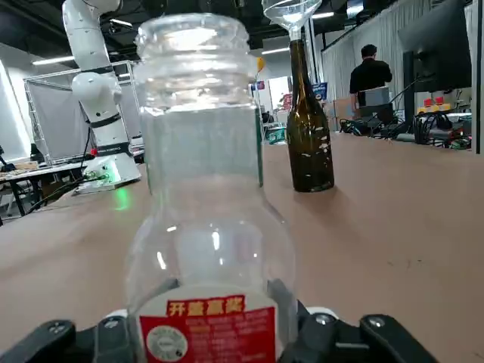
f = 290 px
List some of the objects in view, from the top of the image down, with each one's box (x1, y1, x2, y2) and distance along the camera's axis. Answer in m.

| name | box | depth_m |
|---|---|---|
| black monitor | [399, 0, 472, 92] | 1.131 |
| dark brown glass bottle | [287, 39, 334, 192] | 0.572 |

